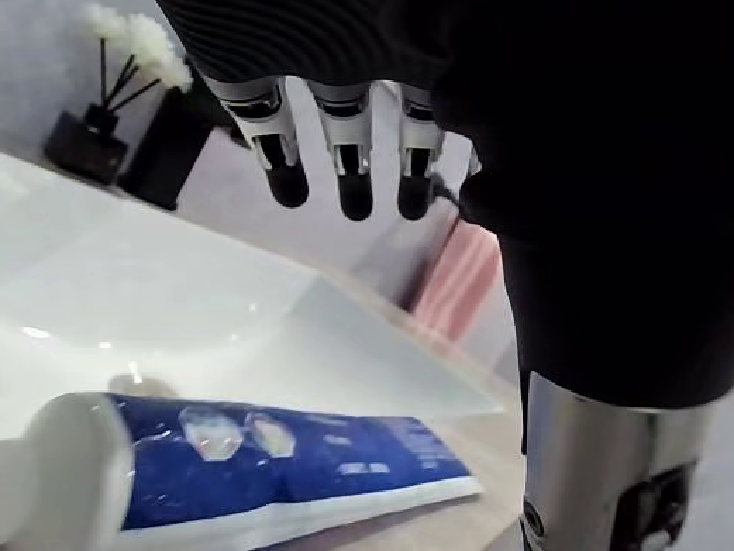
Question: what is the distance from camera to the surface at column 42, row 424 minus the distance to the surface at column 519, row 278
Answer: 2.6 centimeters

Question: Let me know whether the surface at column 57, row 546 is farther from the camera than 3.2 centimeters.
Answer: yes

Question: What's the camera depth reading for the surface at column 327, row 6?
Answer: 6.5 centimeters

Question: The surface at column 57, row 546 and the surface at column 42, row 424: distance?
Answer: 2.5 centimeters

